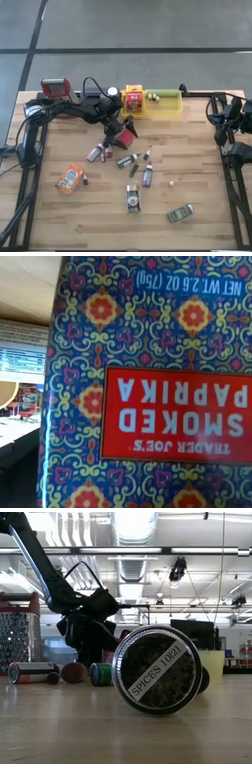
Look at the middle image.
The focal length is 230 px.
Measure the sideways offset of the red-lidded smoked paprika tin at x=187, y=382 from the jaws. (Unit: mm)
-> Right by 3 millimeters
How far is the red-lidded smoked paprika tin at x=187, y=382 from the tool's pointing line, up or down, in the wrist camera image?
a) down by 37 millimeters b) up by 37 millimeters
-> b) up by 37 millimeters
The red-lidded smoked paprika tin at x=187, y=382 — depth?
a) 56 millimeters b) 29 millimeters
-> a) 56 millimeters
